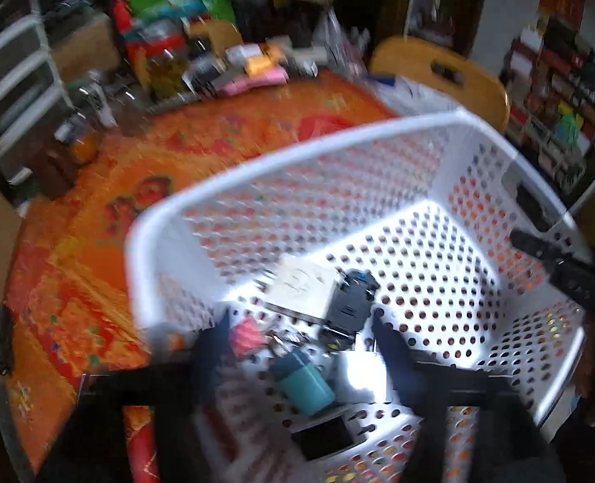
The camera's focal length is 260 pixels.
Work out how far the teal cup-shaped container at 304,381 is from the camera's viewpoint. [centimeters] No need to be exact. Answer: 18 cm
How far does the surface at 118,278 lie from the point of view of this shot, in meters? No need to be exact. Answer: 0.26 m
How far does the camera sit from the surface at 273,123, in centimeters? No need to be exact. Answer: 40 cm
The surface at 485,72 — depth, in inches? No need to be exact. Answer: 17 in
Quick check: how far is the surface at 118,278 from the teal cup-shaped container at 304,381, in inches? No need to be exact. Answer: 10 in
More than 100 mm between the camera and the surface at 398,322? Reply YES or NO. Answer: YES
